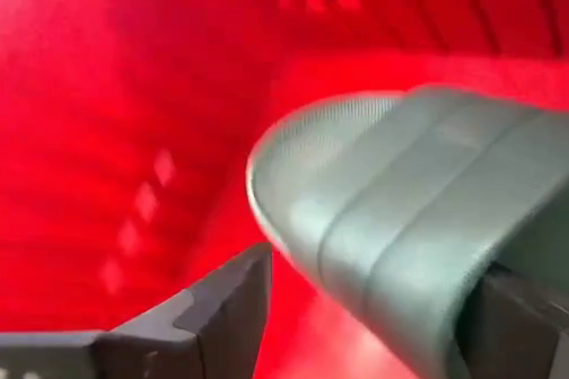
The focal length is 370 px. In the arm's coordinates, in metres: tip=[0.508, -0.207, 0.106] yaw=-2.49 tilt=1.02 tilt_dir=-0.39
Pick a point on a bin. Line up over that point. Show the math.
Bin: pixel (124, 86)
Spot straight below the gripper: (472, 304)
Gap right in the picture ≈ -0.175 m
Gap up in the picture ≈ 0.150 m
Picture right, in the arm's axes = (cos(yaw), sin(yaw)) = (cos(-2.49), sin(-2.49)) = (-0.795, -0.606)
Picture up, in the arm's axes = (-sin(yaw), cos(yaw)) = (0.606, -0.795)
Move = gap right × picture right + gap up × picture up = -0.175 × (-0.795, -0.606) + 0.150 × (0.606, -0.795) = (0.230, -0.013) m
Goal = tip + move = (0.508, -0.207) + (0.230, -0.013) = (0.738, -0.220) m
Length of the move = √(0.230² + (-0.013)²) = 0.230 m
Lined up already (within 0.02 m)? 0.230 ≥ 0.02, so no
